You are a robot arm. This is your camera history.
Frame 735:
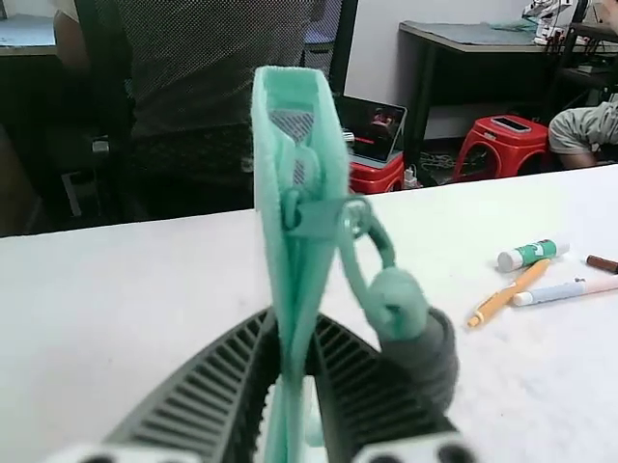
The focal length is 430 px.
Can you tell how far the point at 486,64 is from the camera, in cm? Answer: About 259.1 centimetres.
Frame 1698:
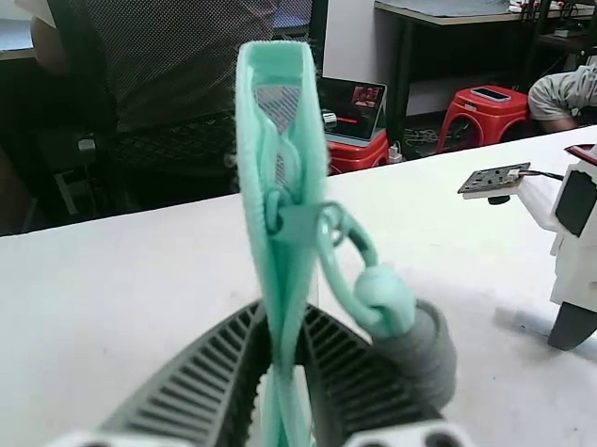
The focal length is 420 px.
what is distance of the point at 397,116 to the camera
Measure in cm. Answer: Estimated at 252.4 centimetres.
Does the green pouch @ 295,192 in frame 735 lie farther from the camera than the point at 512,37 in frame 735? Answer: Nope.
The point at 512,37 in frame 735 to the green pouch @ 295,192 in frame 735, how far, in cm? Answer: Estimated: 260.4 centimetres.
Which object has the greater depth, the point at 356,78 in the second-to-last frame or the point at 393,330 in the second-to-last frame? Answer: Probably the point at 356,78 in the second-to-last frame.
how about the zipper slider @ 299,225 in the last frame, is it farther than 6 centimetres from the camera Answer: Yep.
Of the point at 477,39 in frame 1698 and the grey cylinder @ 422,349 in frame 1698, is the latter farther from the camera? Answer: Nope.
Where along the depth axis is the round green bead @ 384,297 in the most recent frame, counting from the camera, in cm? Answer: Maybe 8.8 centimetres.
